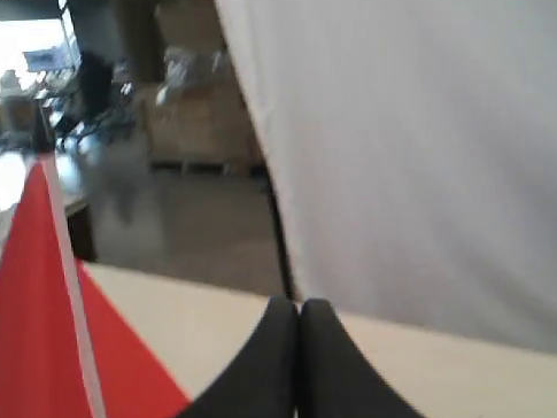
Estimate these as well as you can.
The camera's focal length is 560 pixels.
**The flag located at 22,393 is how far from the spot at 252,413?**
180 millimetres

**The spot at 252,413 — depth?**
73 millimetres

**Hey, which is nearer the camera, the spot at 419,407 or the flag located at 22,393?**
the flag located at 22,393

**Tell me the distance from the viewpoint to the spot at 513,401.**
468 millimetres

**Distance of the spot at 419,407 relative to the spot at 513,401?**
76 millimetres

